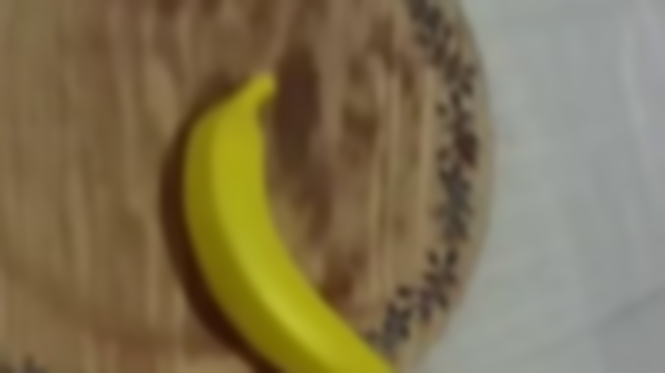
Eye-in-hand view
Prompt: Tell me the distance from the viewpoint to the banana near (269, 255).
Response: 40.0 cm

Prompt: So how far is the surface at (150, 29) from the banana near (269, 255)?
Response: 12.2 cm

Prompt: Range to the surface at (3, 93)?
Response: 38.1 cm

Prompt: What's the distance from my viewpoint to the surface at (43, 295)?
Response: 37.7 cm

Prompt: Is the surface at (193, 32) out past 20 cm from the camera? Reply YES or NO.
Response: YES

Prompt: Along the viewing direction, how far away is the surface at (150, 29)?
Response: 42.6 cm

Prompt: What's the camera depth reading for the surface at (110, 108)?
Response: 40.9 cm

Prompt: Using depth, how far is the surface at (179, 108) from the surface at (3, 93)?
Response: 8.5 cm

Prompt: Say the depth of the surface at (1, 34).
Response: 38.4 cm

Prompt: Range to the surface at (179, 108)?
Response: 42.8 cm

